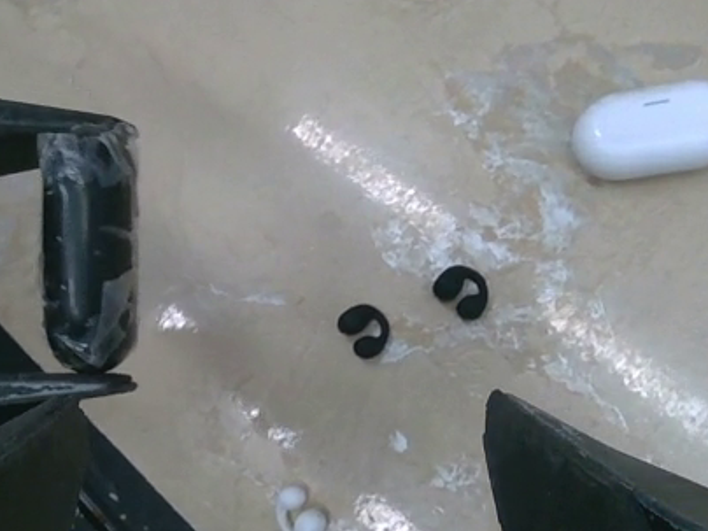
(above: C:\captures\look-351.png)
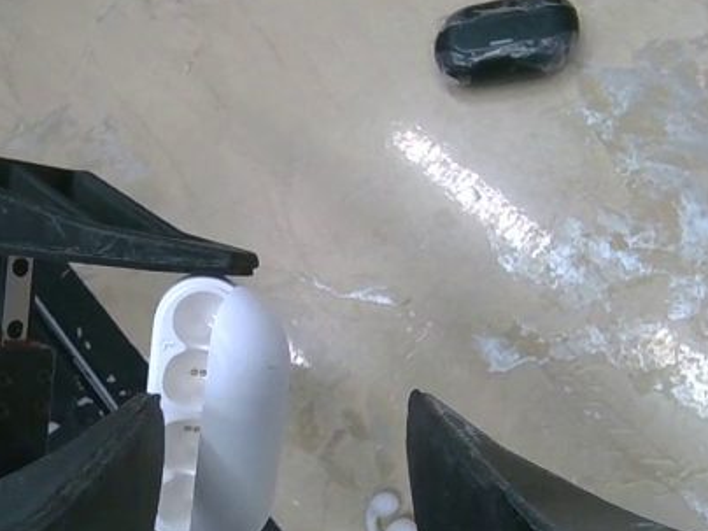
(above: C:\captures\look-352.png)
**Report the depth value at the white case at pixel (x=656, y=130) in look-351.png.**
The camera is separated from the white case at pixel (x=656, y=130) in look-351.png by 0.312 m.

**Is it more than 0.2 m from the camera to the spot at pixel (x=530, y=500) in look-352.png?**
No.

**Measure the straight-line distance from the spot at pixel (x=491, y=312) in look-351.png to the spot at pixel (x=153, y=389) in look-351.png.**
The 3D distance between the spot at pixel (x=491, y=312) in look-351.png and the spot at pixel (x=153, y=389) in look-351.png comes to 0.184 m.

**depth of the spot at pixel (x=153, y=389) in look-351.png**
Seen from the camera, the spot at pixel (x=153, y=389) in look-351.png lies at a depth of 0.369 m.

